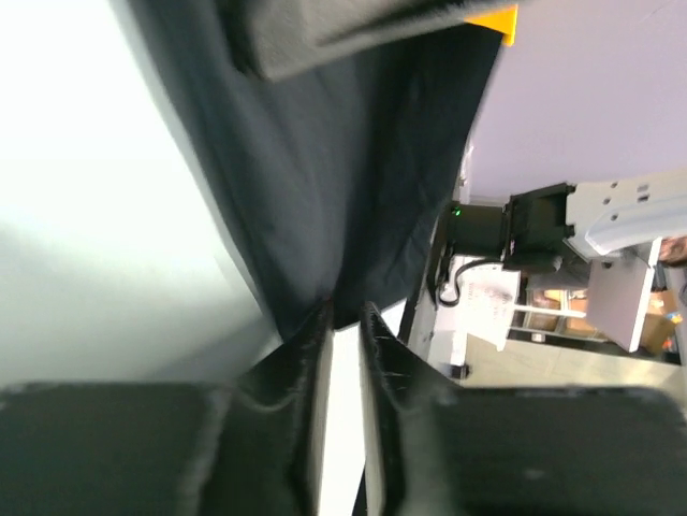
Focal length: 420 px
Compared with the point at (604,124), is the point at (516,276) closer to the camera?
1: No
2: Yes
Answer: 1
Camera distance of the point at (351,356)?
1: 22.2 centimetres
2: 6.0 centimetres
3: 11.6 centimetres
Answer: 1
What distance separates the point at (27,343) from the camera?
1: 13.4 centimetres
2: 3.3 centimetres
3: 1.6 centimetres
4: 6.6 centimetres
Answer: 4
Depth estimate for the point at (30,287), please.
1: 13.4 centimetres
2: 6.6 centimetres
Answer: 2
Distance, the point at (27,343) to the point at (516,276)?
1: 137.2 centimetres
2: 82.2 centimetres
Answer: 2
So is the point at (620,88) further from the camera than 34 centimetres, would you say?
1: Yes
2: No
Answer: 1
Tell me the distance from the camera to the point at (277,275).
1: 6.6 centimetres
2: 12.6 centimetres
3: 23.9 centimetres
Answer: 2
